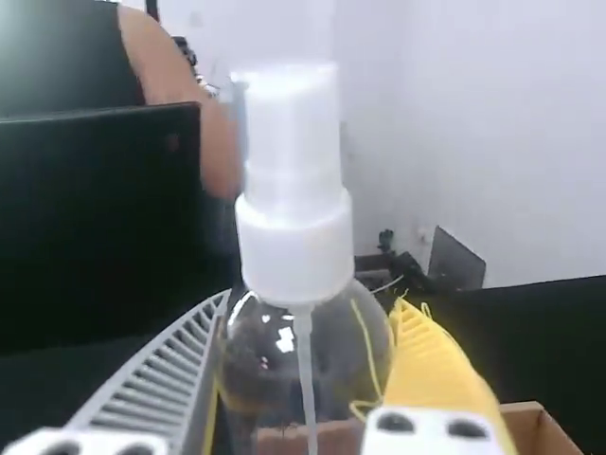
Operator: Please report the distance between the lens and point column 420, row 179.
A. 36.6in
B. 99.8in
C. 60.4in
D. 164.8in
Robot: C. 60.4in
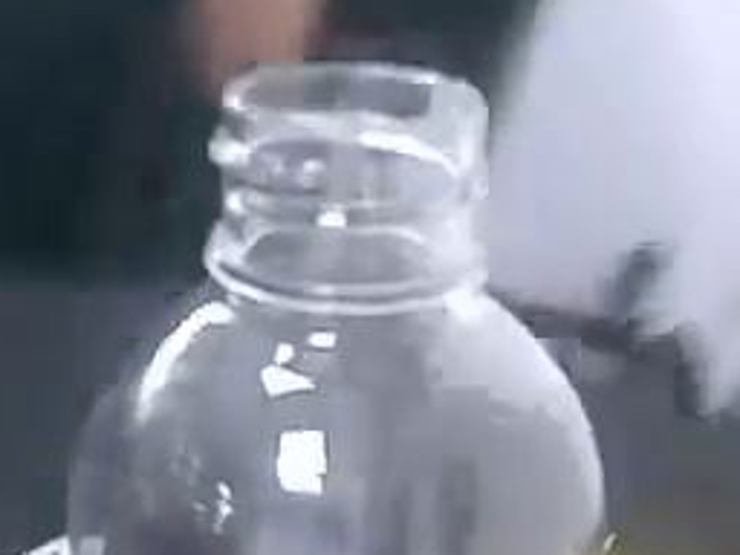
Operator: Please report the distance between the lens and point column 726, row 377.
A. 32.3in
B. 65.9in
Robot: B. 65.9in
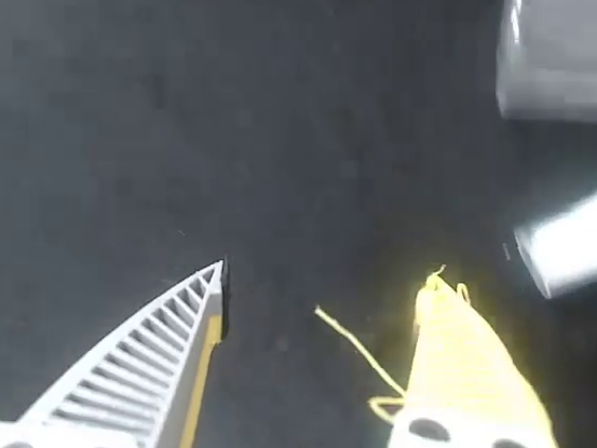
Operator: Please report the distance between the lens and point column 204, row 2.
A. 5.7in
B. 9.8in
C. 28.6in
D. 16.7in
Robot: B. 9.8in
